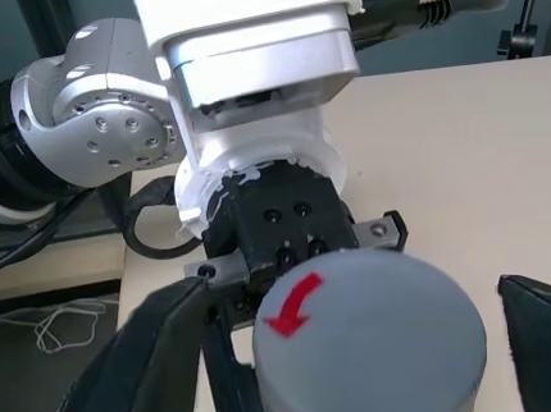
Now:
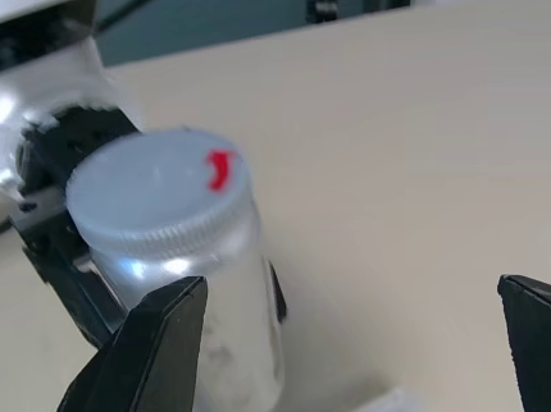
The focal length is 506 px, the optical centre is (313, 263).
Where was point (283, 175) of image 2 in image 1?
[455, 223]
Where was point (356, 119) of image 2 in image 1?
[544, 169]
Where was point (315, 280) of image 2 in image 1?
hidden
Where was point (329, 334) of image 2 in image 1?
out of view
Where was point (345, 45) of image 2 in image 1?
[537, 83]
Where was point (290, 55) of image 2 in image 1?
[474, 89]
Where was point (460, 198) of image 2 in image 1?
out of view
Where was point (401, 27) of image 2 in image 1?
out of view
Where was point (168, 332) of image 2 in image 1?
on the gripper
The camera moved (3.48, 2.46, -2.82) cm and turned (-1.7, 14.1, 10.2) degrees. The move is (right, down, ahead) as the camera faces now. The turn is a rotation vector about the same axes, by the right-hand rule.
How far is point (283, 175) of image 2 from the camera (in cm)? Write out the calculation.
Same point in image 1: (455, 223)
Lens distortion: small
Corrected for the turn = (455, 223) rotated by (1.7, -14.1, -10.2) degrees = (318, 197)
Parallax in x = 318 - 283 = 35 px
Pixels from centre = 318 - 313 = 5 px
Depth = (focal length * move right - pixels from centre * move ahead) / parallax = (506 * 3.48 - 5 * (-2.82)) / 35 = (1760.88 - (-14.1)) / 35 = 1774.98 / 35 = 50.7 cm
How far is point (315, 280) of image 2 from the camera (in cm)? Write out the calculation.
Same point in image 1: hidden, so can't triangulate
Depth ≈ 40.8 cm
